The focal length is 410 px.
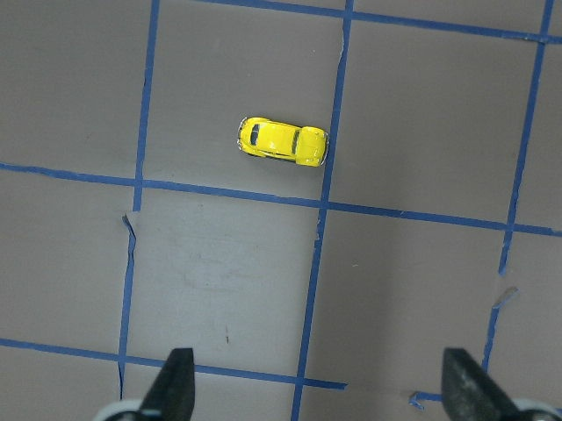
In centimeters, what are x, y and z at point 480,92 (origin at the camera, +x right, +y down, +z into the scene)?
(24.6, -14.8, 51.0)

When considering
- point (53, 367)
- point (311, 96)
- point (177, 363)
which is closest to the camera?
point (177, 363)

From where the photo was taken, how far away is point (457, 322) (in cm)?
53.5

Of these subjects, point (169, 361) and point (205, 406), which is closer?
point (169, 361)

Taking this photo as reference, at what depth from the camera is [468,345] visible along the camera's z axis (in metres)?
0.537

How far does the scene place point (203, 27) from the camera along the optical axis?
0.508 meters

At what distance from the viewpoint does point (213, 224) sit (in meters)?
0.528

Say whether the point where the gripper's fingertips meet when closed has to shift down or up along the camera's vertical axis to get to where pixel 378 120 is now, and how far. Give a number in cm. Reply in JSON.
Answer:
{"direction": "up", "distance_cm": 17.2}

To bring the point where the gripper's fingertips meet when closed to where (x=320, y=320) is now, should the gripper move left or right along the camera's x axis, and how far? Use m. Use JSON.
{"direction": "right", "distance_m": 0.036}

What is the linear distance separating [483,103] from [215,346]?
1.531 ft

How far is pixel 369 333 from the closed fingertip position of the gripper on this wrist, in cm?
40.4

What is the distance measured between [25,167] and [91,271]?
15.8cm

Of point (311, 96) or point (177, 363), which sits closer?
point (177, 363)

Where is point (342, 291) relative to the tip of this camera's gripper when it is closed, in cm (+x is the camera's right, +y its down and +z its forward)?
(6.4, 4.9, 37.3)

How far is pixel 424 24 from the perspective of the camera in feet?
1.652

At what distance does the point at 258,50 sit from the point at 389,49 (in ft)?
0.536

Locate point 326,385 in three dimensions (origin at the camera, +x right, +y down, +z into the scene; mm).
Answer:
(55, 236, 544)

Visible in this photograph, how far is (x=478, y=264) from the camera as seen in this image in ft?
1.732

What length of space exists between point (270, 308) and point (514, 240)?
1.076 ft

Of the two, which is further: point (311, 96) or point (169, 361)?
point (311, 96)

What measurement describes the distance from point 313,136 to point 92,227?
12.20 inches

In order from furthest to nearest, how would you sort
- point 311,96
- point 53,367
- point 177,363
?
point 53,367 → point 311,96 → point 177,363

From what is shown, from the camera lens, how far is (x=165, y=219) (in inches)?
20.80

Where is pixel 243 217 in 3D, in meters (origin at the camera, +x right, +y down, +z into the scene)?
(-0.054, 0.009, 0.527)

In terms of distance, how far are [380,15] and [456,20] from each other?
0.309 feet

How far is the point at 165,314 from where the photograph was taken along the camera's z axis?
539mm

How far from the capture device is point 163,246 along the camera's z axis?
1.743 feet
